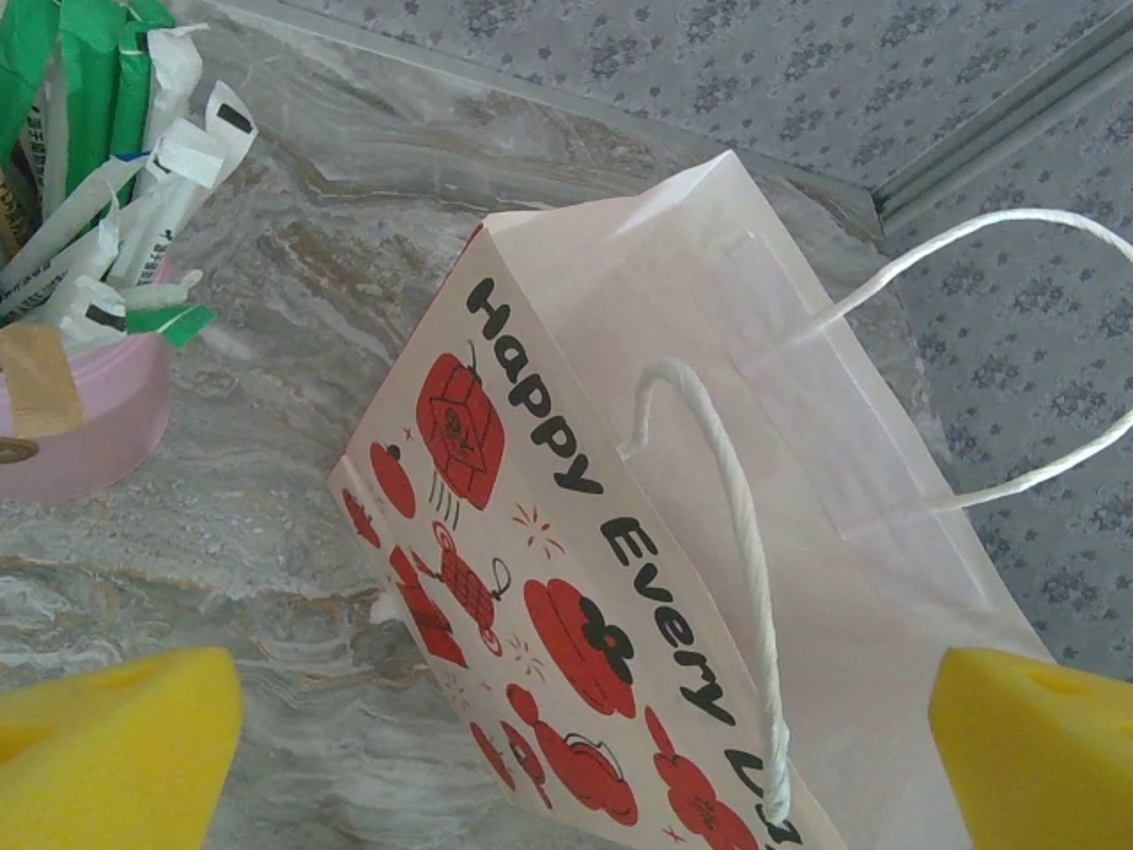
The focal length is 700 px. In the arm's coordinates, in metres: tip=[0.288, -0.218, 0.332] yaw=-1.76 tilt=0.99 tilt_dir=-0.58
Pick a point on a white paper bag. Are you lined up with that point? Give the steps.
White paper bag: at (710, 532)
Where the gripper would land if lowered straight down: (269, 728)
Offset right in the picture ~ 0.158 m
Offset up in the picture ~ 0.084 m
Picture right, in the arm's axes = (cos(yaw), sin(yaw)) = (cos(-1.76), sin(-1.76)) = (-0.188, -0.982)
Picture up, in the arm's axes = (-sin(yaw), cos(yaw)) = (0.982, -0.188)
Move = offset right * picture right + offset up * picture up = 0.158 * (-0.188, -0.982) + 0.084 * (0.982, -0.188) = (0.053, -0.171) m
New position = tip + move = (0.288, -0.218) + (0.053, -0.171) = (0.341, -0.389) m
Distance to move = sqrt(0.053**2 + (-0.171)**2) = 0.179 m
Lined up (within 0.02 m)? 0.179 >= 0.02, so no
